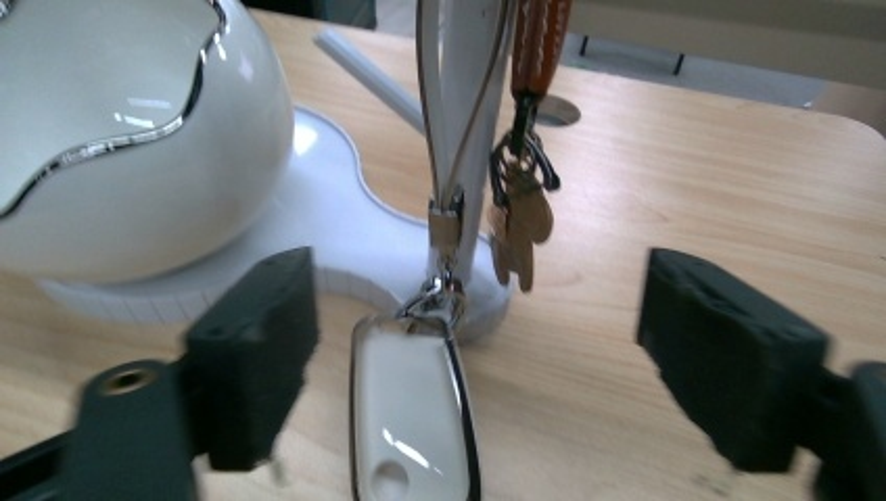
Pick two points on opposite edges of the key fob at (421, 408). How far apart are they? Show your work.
True span ≈ 3.8 cm
Opposite edges: (352, 408), (469, 408)
Span in the image = 469 - 352 = 117 px
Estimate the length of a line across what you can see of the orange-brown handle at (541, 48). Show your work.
True span ≈ 1.2 cm
Opposite edges: (514, 45), (558, 51)
Span in the image = sqrt((558 - 514)^2 + (51 - 45)^2) = 44 px
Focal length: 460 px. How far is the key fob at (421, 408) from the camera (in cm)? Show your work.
Distance from the camera = focal length * true span / span in the image = 460 * 3.8 / 117 = 14.9 cm
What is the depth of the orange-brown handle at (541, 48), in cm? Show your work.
Distance from the camera = focal length * true span / span in the image = 460 * 1.2 / 44 = 12.5 cm
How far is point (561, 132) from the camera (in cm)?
32.2
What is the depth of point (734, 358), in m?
0.07
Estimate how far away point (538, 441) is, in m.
0.17
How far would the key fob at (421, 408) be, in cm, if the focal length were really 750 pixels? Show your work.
Distance from the camera = focal length * true span / span in the image = 750 * 3.8 / 117 = 24.4 cm
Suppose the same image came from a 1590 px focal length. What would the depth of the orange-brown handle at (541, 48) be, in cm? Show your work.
Distance from the camera = focal length * true span / span in the image = 1590 * 1.2 / 44 = 43.4 cm
